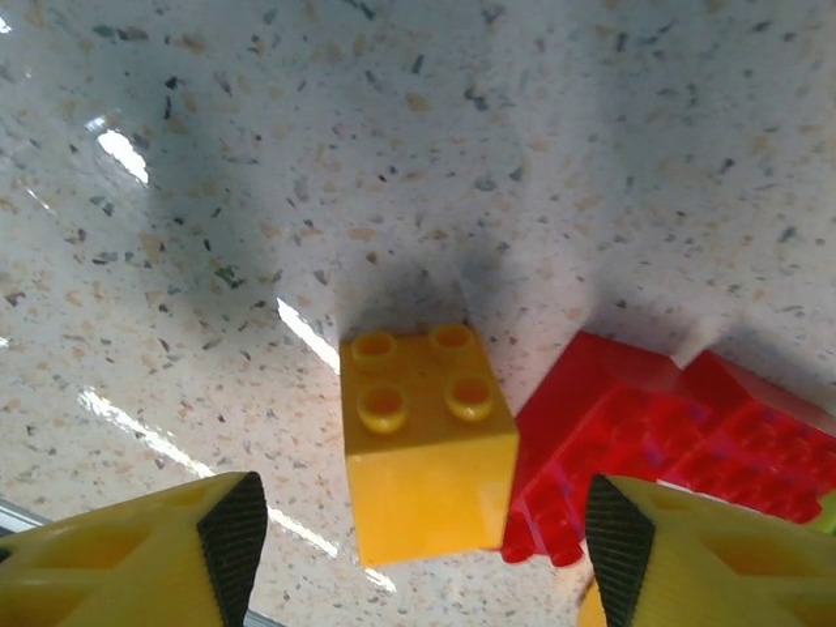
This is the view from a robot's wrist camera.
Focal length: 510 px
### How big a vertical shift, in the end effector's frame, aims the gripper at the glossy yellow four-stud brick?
1.3 centimetres up

